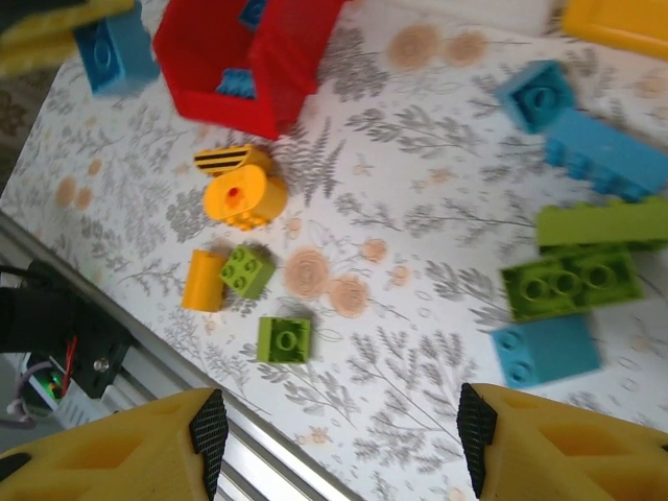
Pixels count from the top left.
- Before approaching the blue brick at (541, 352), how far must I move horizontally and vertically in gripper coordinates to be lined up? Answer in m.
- right: 0.104 m, then down: 0.063 m
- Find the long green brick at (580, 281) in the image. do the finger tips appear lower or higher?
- lower
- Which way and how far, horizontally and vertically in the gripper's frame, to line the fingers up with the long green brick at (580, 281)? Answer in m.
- right: 0.132 m, then down: 0.037 m
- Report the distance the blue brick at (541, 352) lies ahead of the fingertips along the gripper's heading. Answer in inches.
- 3.8 in
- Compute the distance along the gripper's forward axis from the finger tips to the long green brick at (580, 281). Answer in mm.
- 122 mm
